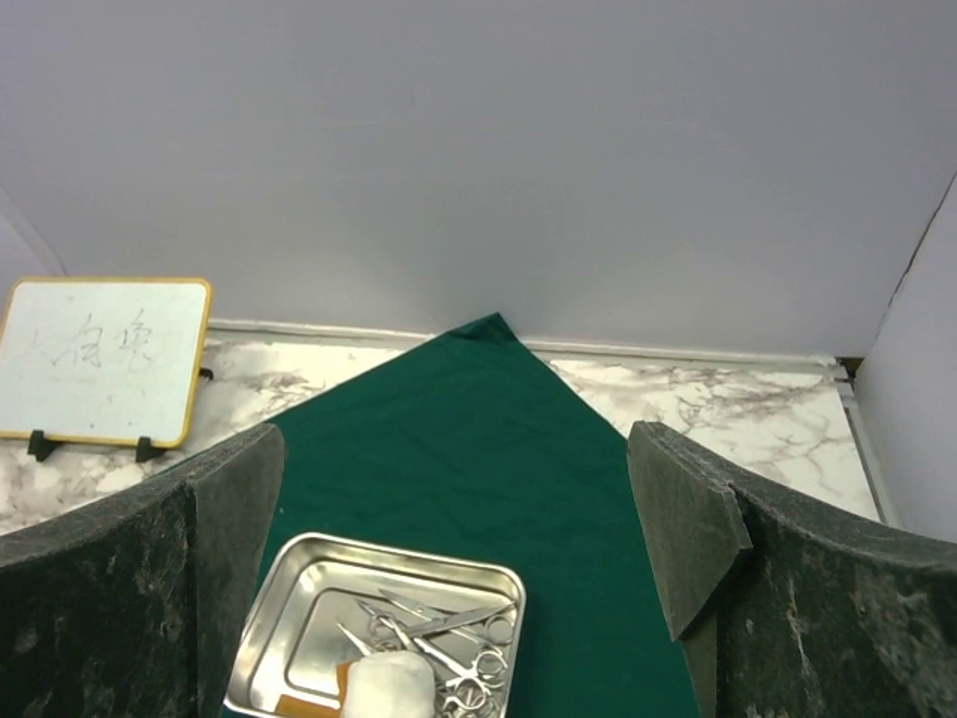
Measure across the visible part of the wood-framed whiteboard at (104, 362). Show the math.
Physical size ≈ 21.5 cm
Edges: (103, 443), (106, 279)
Size in the image = √((106 − 103)² + (443 − 279)²) = 164 px
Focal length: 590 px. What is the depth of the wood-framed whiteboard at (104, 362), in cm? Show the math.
Distance = focal length × physical size / size in the image = 590 × 21.5 / 164 = 77.3 cm
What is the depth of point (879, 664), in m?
0.061
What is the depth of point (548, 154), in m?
0.627
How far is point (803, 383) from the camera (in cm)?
71.3
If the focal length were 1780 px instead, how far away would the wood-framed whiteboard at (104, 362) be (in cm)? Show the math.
Distance = focal length × physical size / size in the image = 1780 × 21.5 / 164 = 233.4 cm
